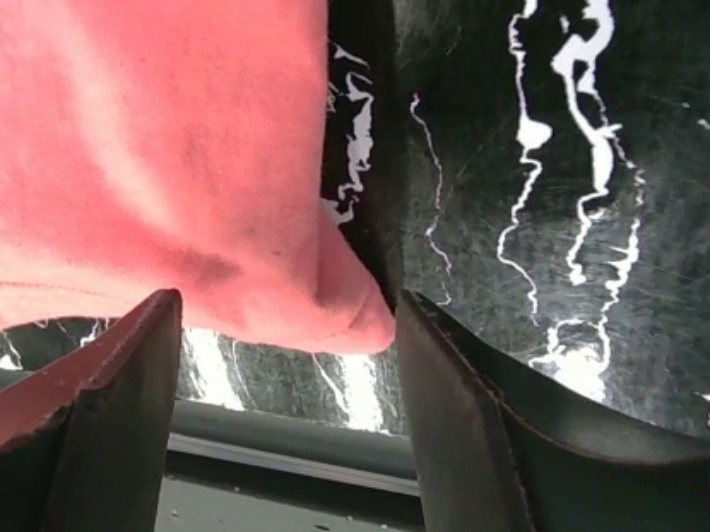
how about the surface at (x=40, y=418), is it farther than 0.1 m from the camera
[1] Yes
[2] No
-> 2
distance camera the surface at (x=524, y=425)
[1] 0.05 m
[2] 0.08 m
-> 2
delta depth the surface at (x=377, y=370) vs the surface at (x=226, y=98)?
[1] 0.06 m
[2] 0.10 m
-> 1
The surface at (x=630, y=141) from the surface at (x=377, y=370), distance?
[1] 0.21 m
[2] 0.10 m
[3] 0.04 m
[4] 0.02 m
-> 2
how far the surface at (x=257, y=194) from the surface at (x=226, y=98)
[1] 0.10 m
[2] 0.04 m
[3] 0.02 m
[4] 0.06 m
-> 3
I want the one farther from the camera, the surface at (x=308, y=496) or the surface at (x=630, y=141).
[1] the surface at (x=308, y=496)
[2] the surface at (x=630, y=141)
-> 1
